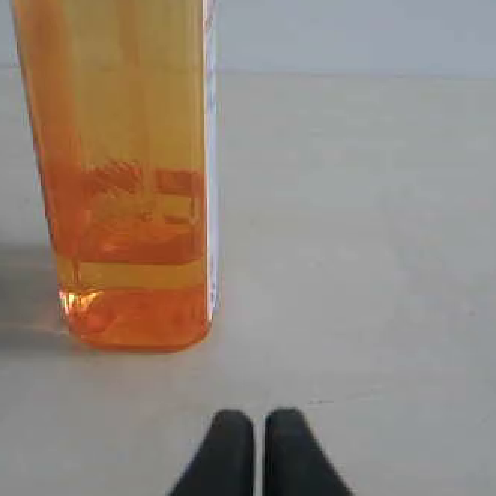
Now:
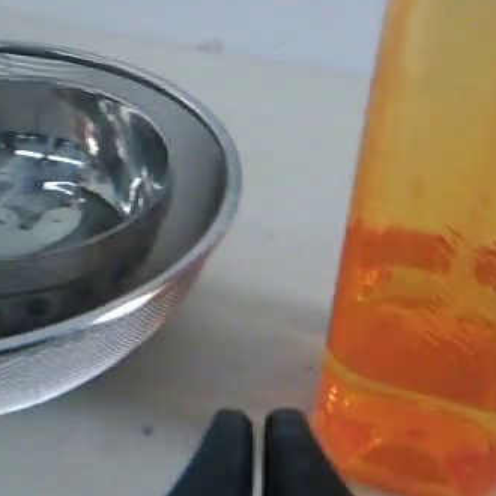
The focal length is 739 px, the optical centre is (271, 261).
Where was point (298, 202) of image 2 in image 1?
hidden
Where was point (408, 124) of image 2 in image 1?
[55, 72]
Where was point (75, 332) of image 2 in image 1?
out of view
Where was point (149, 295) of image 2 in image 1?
out of view
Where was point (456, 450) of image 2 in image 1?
[162, 302]
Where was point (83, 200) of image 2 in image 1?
out of view
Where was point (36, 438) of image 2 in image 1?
out of view
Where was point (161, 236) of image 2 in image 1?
out of view
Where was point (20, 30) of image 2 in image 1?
out of view
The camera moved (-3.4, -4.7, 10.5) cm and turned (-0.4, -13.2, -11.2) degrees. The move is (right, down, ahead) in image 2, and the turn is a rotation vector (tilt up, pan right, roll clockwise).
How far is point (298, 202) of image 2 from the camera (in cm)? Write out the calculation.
In image 1: hidden, so can't triangulate
Depth ≈ 40.9 cm
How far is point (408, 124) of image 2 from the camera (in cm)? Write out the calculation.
In image 1: (55, 72)
Lens distortion: small
With the camera's turn undone = (55, 72) rotated by (0.4, 13.2, 11.2) degrees = (269, 52)
Parallax in x = 269 - 408 = -139 px
Pixels from centre = 269 - 271 = -2 px
Depth = (focal length × move right - pixels from centre × move ahead) / parallax = (739 × (-3.4) - (-2) × 10.5) / (-139) = (-2512.6 - (-21)) / (-139) = -2491.6 / (-139) = 17.9 cm
